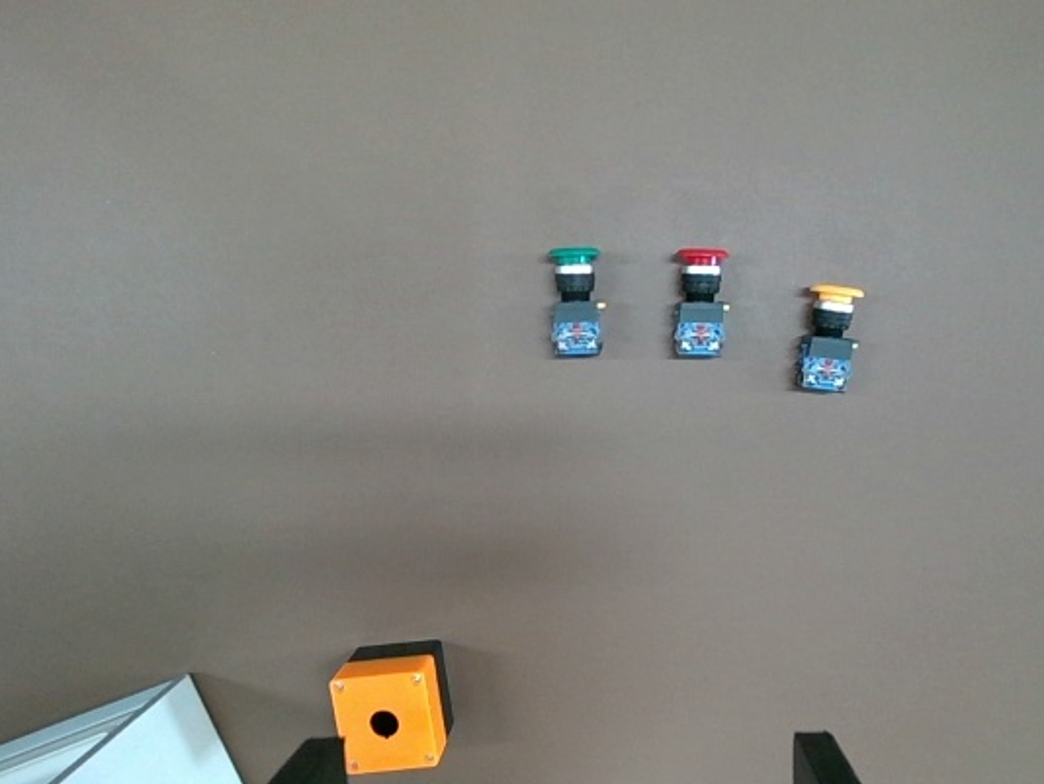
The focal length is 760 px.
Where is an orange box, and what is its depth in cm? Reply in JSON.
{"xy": [391, 695], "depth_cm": 57.4}
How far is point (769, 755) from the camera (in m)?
0.652
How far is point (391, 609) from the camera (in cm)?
62.5
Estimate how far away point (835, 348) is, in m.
0.559
